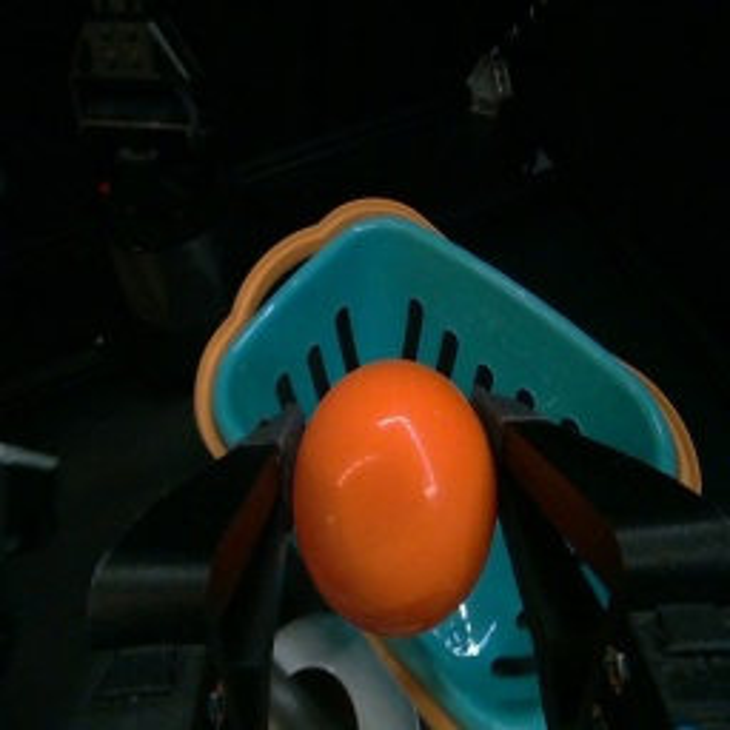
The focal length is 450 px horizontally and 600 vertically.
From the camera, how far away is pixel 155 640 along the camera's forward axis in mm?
59

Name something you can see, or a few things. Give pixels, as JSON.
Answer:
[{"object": "orange", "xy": [394, 494]}]

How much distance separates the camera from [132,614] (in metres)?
0.059
